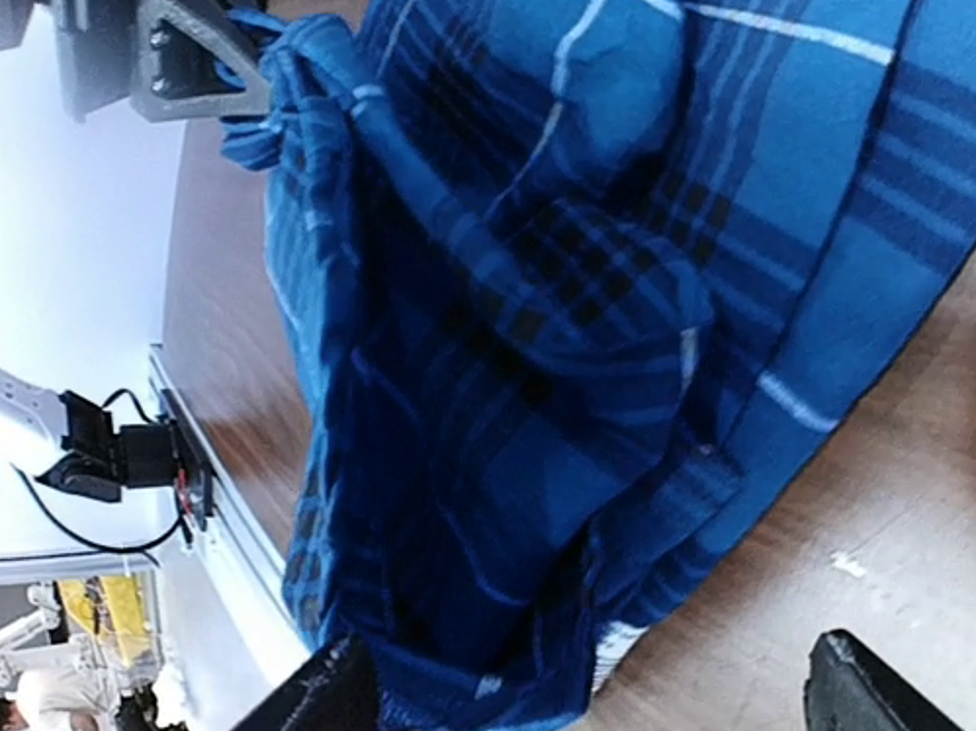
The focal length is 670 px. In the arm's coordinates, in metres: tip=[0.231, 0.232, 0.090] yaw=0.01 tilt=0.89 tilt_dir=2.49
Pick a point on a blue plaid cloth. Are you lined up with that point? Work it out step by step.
Blue plaid cloth: pixel (669, 129)
Spot straight below the gripper: (815, 561)
Offset right in the image ~ -0.024 m
Offset up in the image ~ 0.105 m
Image right, in the arm's axes = (cos(yaw), sin(yaw)) = (cos(0.01), sin(0.01)) = (1.000, 0.010)
Image up, in the arm's axes = (-sin(yaw), cos(yaw)) = (-0.010, 1.000)
Move = offset right * image right + offset up * image up = -0.024 * (1.000, 0.010) + 0.105 * (-0.010, 1.000) = (-0.025, 0.105) m
Target = tip + move = (0.231, 0.232) + (-0.025, 0.105) = (0.206, 0.337) m
Length of the move = sqrt((-0.025)**2 + 0.105**2) = 0.108 m
Lined up (within 0.02 m)? 0.108 >= 0.02, so no
